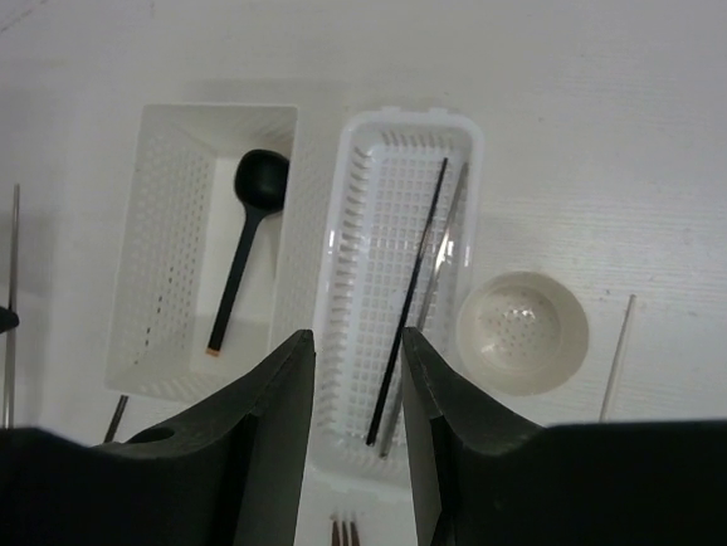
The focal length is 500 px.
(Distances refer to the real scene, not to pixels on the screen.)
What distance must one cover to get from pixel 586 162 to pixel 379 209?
16.0 cm

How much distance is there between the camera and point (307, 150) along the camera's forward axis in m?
0.331

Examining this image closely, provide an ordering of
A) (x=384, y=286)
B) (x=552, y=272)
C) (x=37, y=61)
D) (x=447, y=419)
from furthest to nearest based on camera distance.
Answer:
(x=37, y=61)
(x=384, y=286)
(x=552, y=272)
(x=447, y=419)

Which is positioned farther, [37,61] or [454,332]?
[37,61]

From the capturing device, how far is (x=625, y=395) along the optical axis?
1.127 ft

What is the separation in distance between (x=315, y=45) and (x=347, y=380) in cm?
28.4

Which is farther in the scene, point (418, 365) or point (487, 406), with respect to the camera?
point (418, 365)

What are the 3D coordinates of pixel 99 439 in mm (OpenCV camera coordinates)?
(-236, 150, 446)

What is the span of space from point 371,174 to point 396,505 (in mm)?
258

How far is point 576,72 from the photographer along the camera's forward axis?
372 mm

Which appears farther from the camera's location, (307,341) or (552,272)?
(552,272)

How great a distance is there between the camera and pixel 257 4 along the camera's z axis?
446 mm

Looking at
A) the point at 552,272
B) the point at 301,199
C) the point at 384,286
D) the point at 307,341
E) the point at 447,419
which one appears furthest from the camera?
the point at 384,286

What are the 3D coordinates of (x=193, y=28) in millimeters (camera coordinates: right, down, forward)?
(-157, -226, 460)

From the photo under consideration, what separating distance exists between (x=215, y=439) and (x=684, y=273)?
1.205ft

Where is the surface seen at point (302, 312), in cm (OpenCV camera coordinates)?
(-4.3, 2.8, 35.1)

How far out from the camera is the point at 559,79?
1.230 feet

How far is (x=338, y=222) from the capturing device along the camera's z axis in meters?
0.376

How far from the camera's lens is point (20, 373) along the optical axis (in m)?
0.474

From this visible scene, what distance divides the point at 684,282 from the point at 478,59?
0.227 m

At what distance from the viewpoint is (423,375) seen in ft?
0.338

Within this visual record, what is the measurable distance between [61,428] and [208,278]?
0.202 metres

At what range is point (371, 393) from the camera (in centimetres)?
38.6
